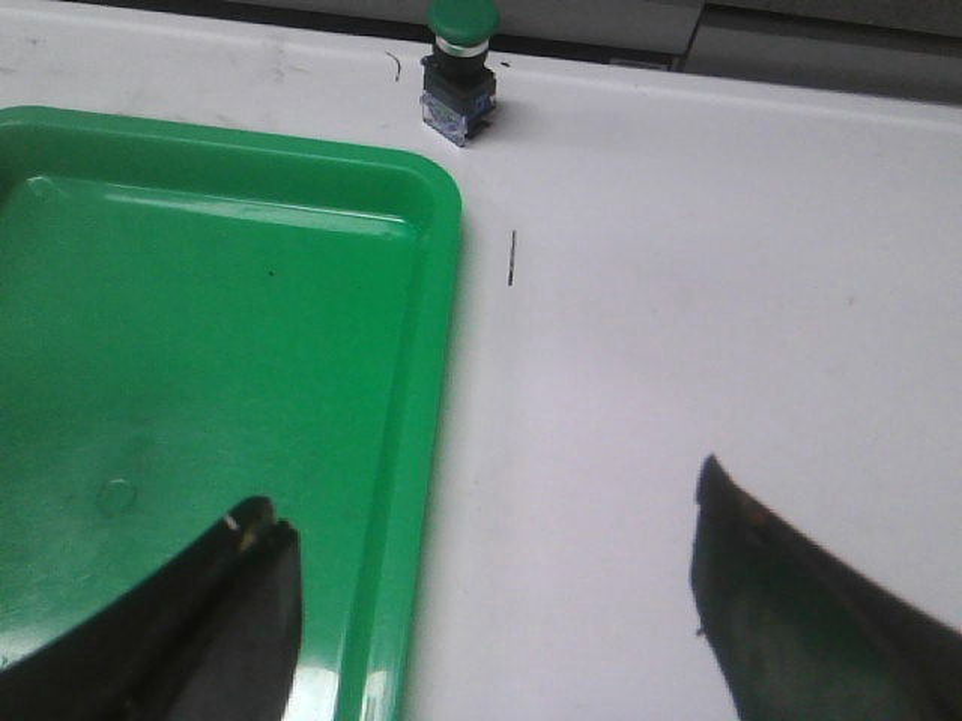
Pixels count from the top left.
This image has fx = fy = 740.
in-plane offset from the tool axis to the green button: left 6 mm, up 89 mm
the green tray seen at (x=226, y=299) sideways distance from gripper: left 130 mm
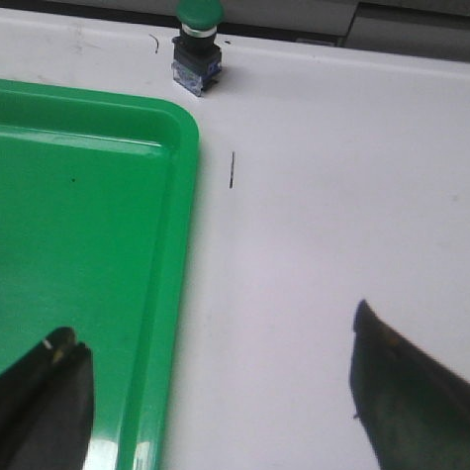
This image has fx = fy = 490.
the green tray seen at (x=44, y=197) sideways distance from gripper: left 130 mm
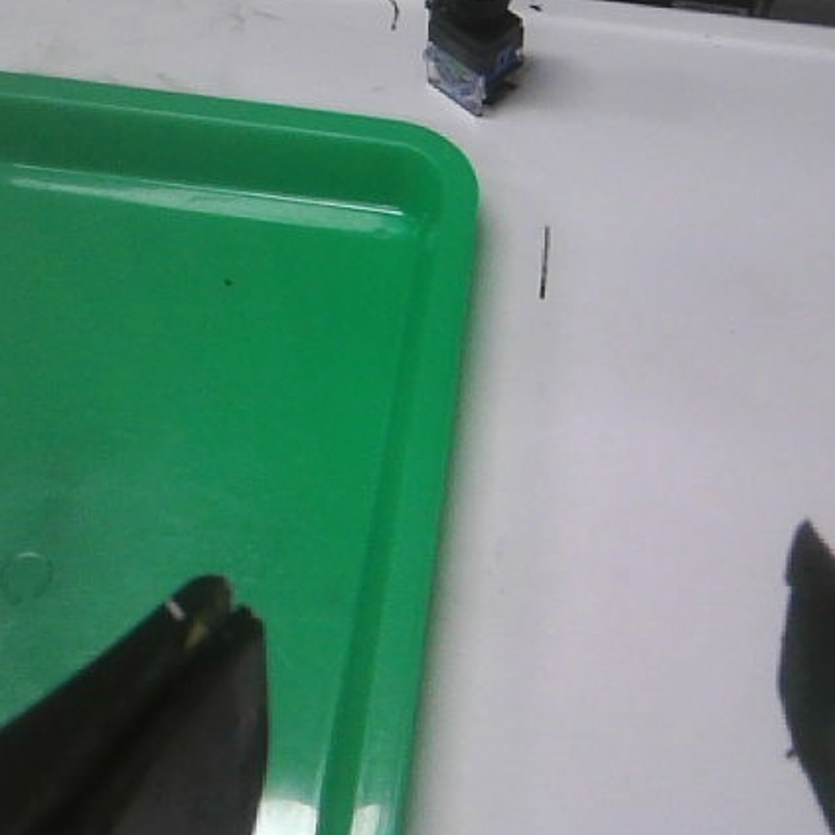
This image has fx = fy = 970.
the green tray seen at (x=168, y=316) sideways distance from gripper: left 130 mm
